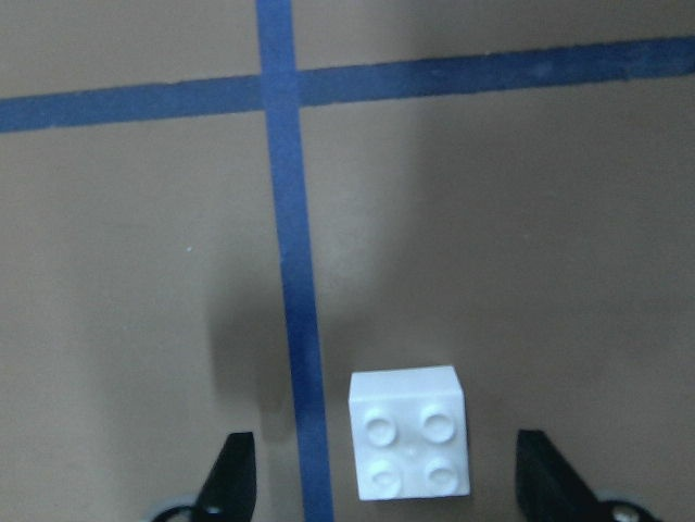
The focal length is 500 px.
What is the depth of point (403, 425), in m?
0.143
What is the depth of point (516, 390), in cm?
15.9
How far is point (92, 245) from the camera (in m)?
0.161
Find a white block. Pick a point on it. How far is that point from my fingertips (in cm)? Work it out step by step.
Where the fingertips would meet: pixel (389, 444), depth: about 16.0 cm
White block: pixel (406, 412), depth: about 14.2 cm
Forward = object depth - fingertip depth = 14.2 - 16.0 = -1.8 cm
Right of the fingertips: about 0.3 cm
Down from the fingertips: about -1.5 cm
Straight-line distance = sqrt(forward^2 + right^2 + down^2) = sqrt((-1.8)^2 + 0.3^2 + (-1.5)^2) = 2.4 cm
